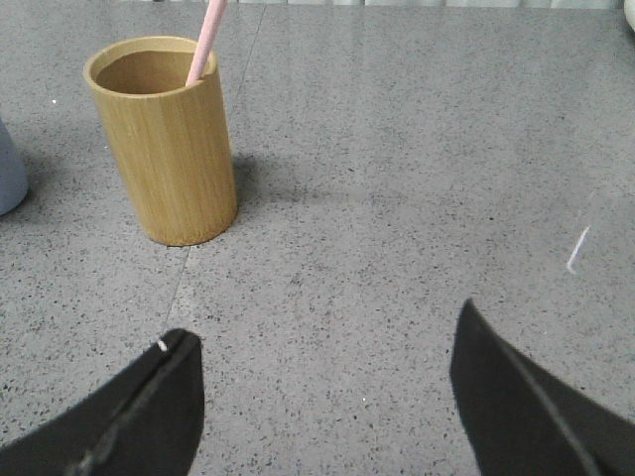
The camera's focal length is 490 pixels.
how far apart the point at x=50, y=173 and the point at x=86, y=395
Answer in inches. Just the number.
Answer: 9.1
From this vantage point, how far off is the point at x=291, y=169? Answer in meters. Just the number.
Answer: 0.443
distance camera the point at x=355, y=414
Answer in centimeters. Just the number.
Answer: 28.7
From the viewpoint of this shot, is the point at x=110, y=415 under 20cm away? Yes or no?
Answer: yes
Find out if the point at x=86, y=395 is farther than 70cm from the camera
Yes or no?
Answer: no
